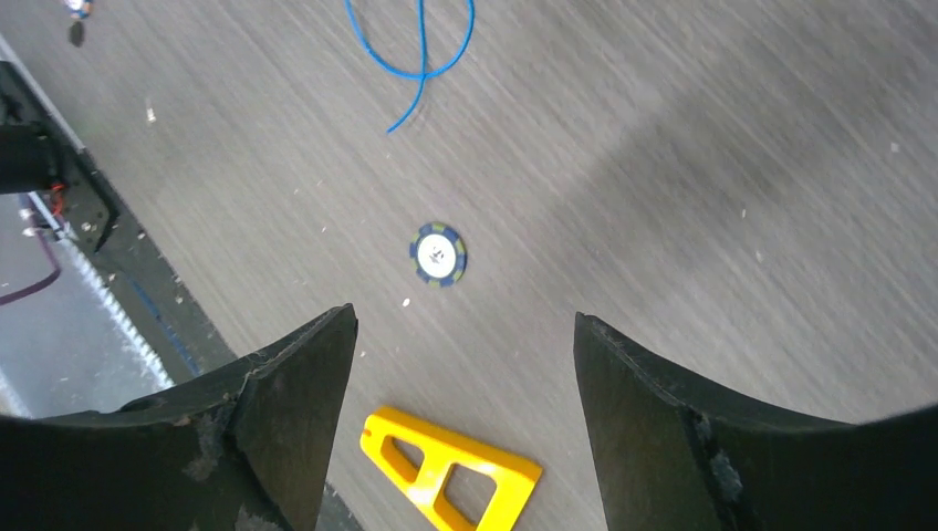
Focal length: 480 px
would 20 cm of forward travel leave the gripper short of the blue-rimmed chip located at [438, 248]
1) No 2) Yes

1)

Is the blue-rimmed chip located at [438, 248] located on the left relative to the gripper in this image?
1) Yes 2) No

1)

